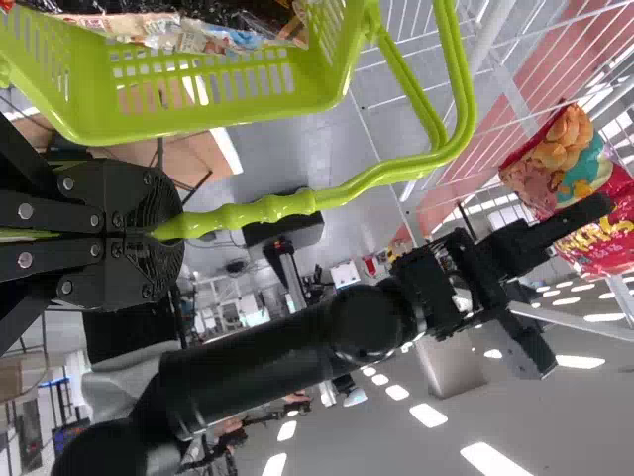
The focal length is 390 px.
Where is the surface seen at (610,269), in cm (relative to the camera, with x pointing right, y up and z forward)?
(39.4, -4.7, 51.5)

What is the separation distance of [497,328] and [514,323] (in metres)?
0.018

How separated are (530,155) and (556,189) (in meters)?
0.057

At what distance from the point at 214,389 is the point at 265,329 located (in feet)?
0.236

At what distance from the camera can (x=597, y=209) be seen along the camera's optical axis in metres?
0.408

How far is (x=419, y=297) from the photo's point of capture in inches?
15.70

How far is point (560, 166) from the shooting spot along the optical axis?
48.6 cm

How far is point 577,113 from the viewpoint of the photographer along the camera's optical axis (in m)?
0.465

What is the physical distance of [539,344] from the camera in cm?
39.6

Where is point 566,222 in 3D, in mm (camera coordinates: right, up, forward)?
(268, 12, 414)

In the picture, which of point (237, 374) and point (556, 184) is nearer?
point (237, 374)

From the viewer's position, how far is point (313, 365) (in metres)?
0.374

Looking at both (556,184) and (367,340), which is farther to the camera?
(556,184)

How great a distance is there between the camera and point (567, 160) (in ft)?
1.569

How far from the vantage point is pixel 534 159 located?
1.681 ft

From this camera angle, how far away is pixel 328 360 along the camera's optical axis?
0.374 metres

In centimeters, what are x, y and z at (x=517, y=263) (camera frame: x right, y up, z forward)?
(21.5, -3.1, 41.4)

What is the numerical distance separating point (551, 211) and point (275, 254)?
2544 mm

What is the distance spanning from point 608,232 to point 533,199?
3.82 inches

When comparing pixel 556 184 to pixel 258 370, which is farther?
pixel 556 184

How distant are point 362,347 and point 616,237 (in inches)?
14.26
